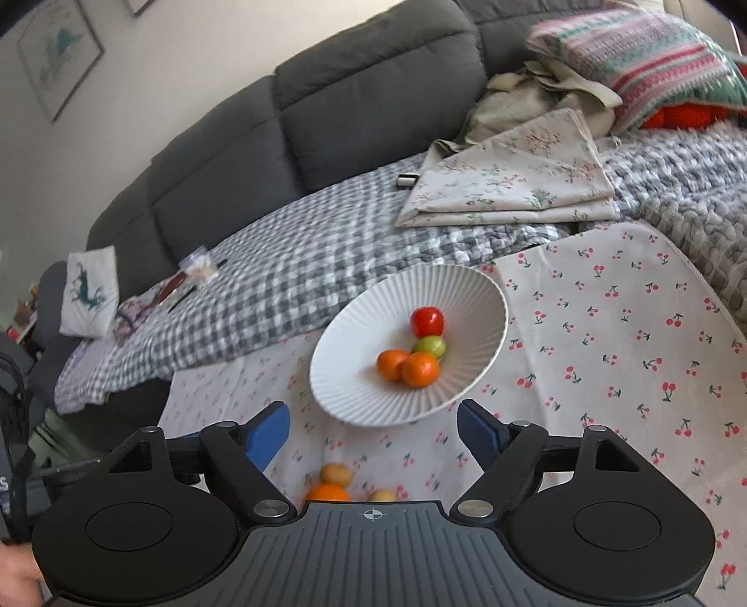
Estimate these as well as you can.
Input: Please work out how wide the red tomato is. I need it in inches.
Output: 1.4 inches
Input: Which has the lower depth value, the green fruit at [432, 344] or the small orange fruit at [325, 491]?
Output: the small orange fruit
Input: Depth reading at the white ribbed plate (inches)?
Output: 13.9 inches
